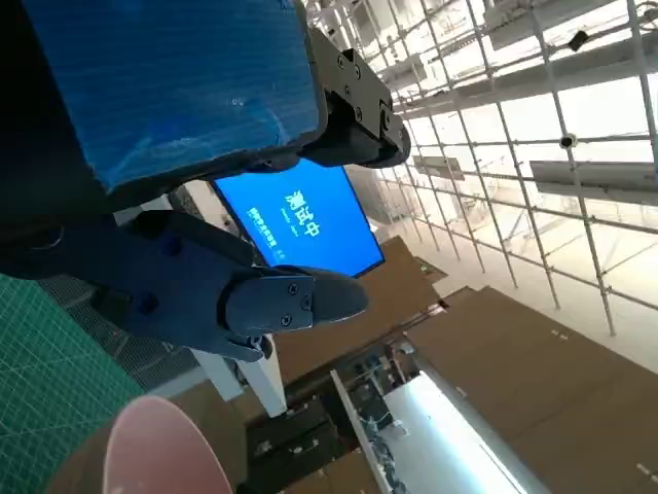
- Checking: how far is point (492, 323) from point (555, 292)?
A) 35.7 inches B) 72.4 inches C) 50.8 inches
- A)
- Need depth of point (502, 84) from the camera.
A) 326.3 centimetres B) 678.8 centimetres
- A)
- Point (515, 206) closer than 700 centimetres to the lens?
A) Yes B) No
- A)
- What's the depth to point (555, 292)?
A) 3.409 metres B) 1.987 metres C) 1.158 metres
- A)
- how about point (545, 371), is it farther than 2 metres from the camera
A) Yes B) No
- A)
